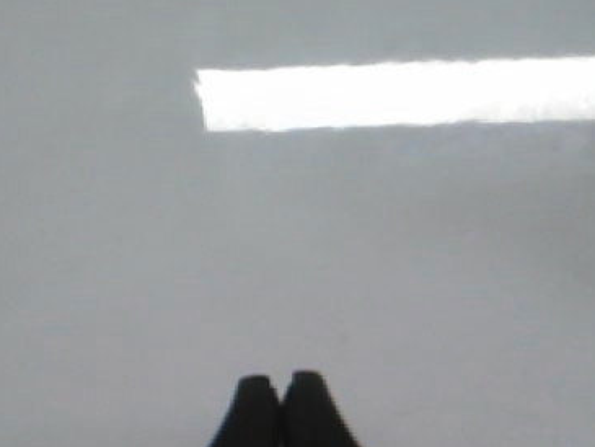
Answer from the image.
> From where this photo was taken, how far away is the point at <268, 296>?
29.5 centimeters
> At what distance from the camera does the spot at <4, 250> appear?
31.1 centimeters
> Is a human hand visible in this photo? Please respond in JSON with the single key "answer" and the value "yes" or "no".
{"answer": "no"}
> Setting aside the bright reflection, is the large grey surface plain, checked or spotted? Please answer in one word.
Plain
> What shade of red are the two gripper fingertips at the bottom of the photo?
The two gripper fingertips are black rather than red.
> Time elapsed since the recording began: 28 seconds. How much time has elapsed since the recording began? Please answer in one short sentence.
28 seconds have elapsed since the recording began.
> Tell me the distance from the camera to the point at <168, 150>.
31.8 centimeters
